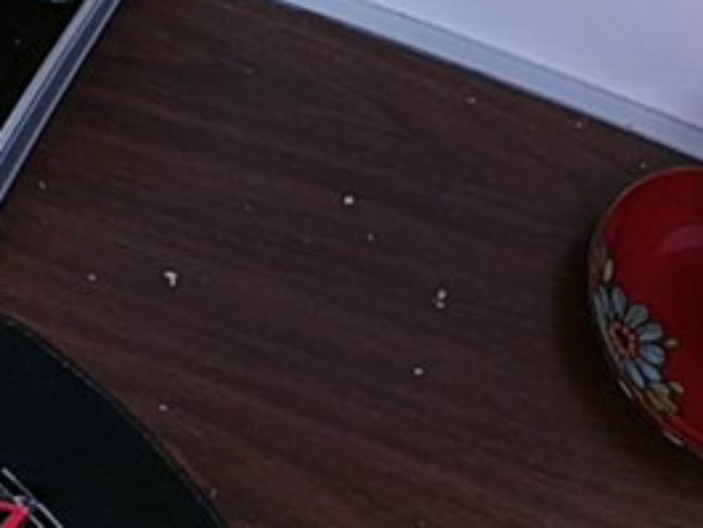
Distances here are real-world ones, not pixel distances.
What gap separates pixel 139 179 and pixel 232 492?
138 millimetres

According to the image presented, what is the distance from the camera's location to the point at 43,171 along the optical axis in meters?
0.367

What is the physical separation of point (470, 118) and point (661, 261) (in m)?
0.115

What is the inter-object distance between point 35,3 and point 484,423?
0.892ft

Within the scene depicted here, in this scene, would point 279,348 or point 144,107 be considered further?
point 144,107

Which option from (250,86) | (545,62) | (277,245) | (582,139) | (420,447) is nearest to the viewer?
(420,447)

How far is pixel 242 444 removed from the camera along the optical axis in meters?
0.334

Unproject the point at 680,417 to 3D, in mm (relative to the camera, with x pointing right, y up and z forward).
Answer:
(138, -66, 360)

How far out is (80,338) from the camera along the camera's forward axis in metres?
0.339

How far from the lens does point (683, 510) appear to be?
35.7cm

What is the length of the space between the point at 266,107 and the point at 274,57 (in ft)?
0.100

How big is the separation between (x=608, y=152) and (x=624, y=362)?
0.408 ft

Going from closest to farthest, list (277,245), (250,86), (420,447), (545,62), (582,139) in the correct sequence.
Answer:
1. (420,447)
2. (277,245)
3. (250,86)
4. (582,139)
5. (545,62)

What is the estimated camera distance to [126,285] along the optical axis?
35.3 cm

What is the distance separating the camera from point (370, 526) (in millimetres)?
328

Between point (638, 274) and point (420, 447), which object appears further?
point (638, 274)

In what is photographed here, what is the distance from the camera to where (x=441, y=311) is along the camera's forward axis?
37.8 cm

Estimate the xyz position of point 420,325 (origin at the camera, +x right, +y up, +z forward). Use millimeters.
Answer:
(29, -25, 373)

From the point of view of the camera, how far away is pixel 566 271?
15.81 inches

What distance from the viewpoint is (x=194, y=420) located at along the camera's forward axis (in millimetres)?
334

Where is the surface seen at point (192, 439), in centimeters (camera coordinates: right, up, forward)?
(-6.0, -6.5, 33.0)

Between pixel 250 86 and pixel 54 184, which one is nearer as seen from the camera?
pixel 54 184

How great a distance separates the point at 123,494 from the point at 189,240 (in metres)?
0.109
